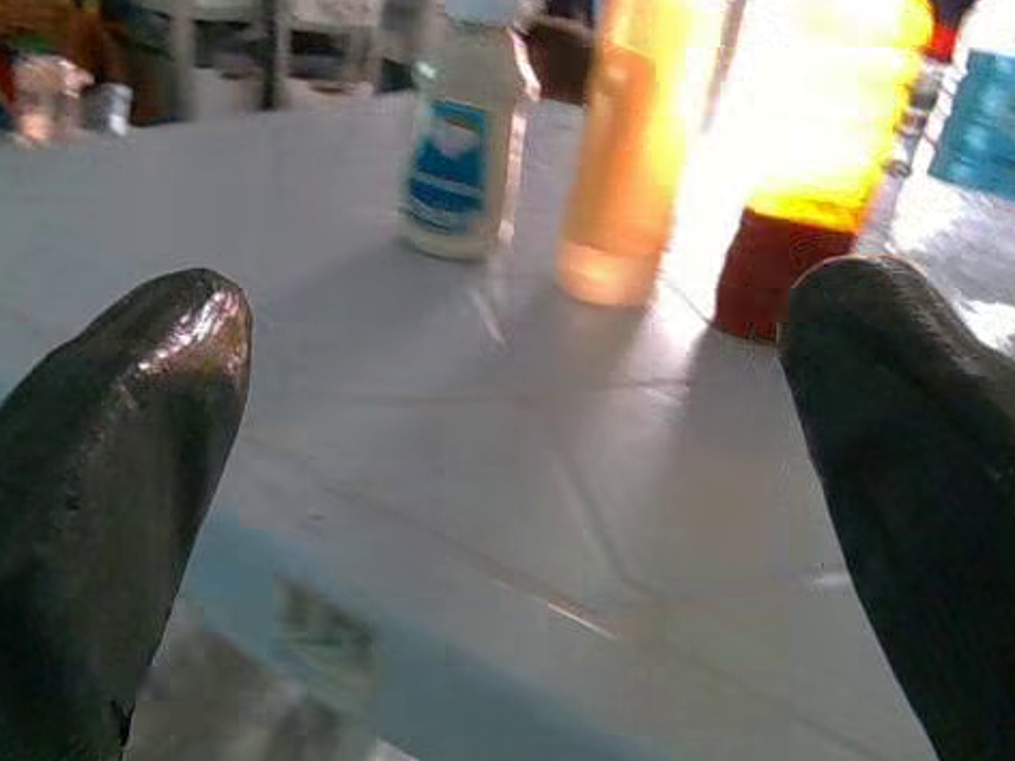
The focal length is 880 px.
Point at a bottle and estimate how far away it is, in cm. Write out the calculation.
Pixel: (480, 82)
Opposite edges: (419, 112), (523, 126)
Size in pixels = sqrt((523 - 419)^2 + (126 - 112)^2) = 105 px
Physical size ≈ 5.1 cm
Distance = focal length * physical size / size in pixels = 880 * 5.1 / 105 = 42.7 cm
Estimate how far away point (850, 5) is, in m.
0.365
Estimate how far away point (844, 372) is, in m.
0.087
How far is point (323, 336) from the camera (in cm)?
33.6
